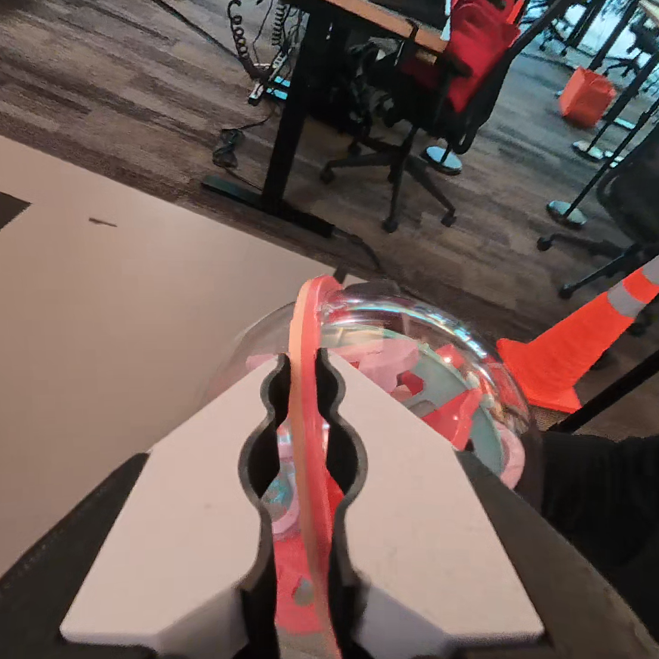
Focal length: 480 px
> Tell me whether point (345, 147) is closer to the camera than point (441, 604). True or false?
false
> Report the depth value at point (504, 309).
219cm
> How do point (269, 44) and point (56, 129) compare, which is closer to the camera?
point (56, 129)
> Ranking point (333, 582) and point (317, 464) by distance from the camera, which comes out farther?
point (317, 464)
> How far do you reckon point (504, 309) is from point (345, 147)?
124cm
